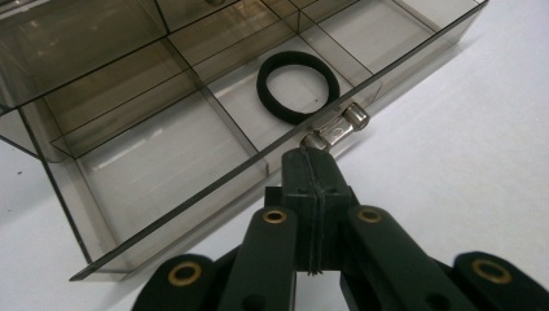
Say the depth of the spot at (x=358, y=283).
The estimated depth of the spot at (x=358, y=283) from the camera is 2.7 inches.

Estimate the camera's range to the spot at (x=364, y=252).
Looking through the camera, the spot at (x=364, y=252) is about 2.4 inches away.

How far is the spot at (x=235, y=30) from me, looking through this camera?
The spot at (x=235, y=30) has a depth from the camera of 6.1 inches.

Of the spot at (x=483, y=178) and the spot at (x=438, y=66), which has the smaller depth?
Comparing the spot at (x=483, y=178) and the spot at (x=438, y=66), the smaller distance from the camera belongs to the spot at (x=483, y=178).

Are the camera and the spot at (x=497, y=214) separated by more than 10 inches? (yes/no)
no

